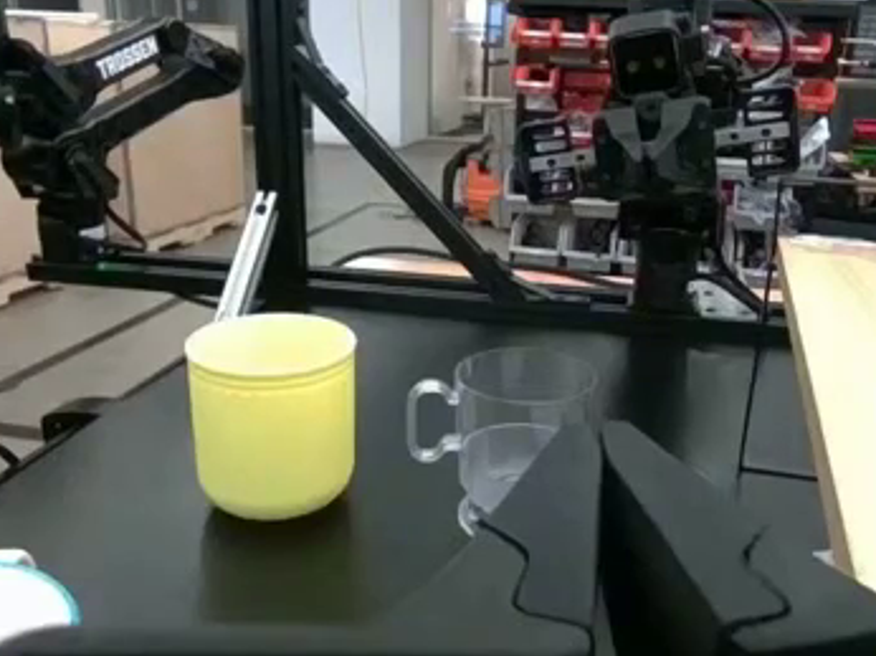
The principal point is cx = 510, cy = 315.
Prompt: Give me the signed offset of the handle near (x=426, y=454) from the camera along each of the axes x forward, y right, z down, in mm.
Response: 440, -48, 76

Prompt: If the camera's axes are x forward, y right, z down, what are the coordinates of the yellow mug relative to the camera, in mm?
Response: 415, -134, 88

